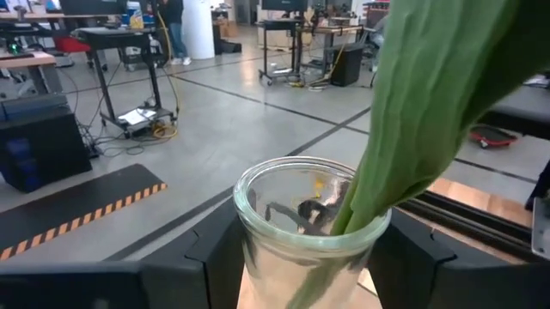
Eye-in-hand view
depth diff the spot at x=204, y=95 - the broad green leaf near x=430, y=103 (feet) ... 13
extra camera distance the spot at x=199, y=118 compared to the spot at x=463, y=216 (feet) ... 9
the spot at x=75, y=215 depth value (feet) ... 6
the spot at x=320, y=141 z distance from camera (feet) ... 9
